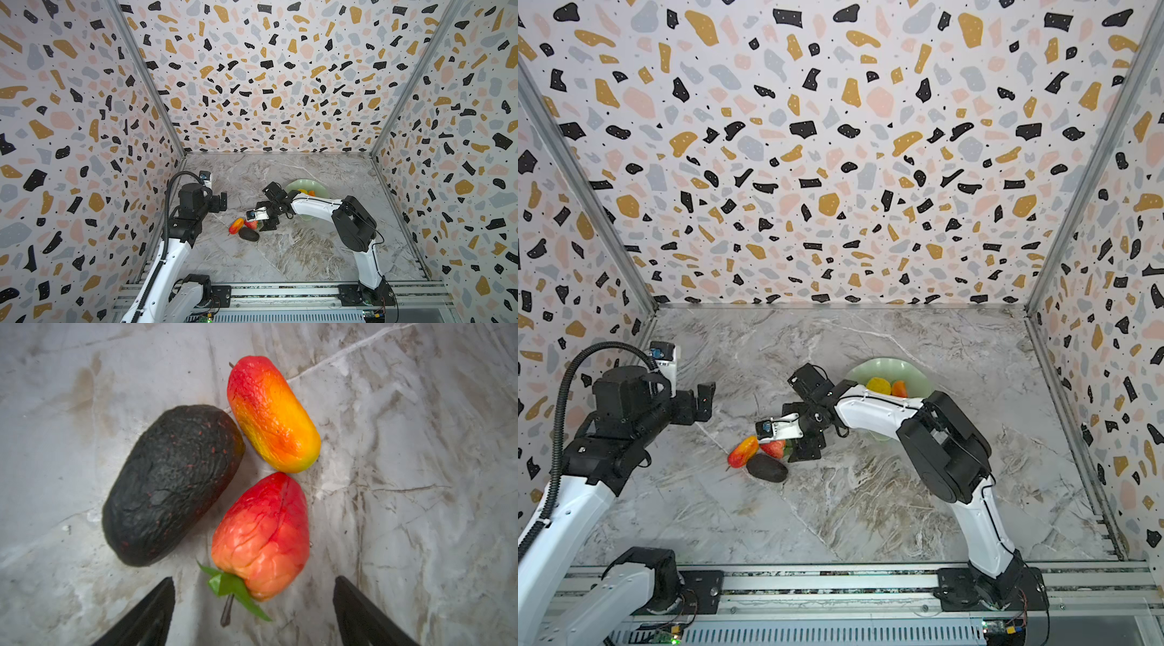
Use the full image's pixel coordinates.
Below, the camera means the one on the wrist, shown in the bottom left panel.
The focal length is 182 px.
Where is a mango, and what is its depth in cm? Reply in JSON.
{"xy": [272, 412], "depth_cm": 11.1}
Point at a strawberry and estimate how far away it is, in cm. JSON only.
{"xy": [261, 536], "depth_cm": 8.7}
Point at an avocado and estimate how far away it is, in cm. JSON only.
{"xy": [171, 485], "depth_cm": 8.2}
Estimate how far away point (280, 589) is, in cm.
8.9
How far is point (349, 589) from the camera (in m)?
0.081
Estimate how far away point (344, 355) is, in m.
0.172
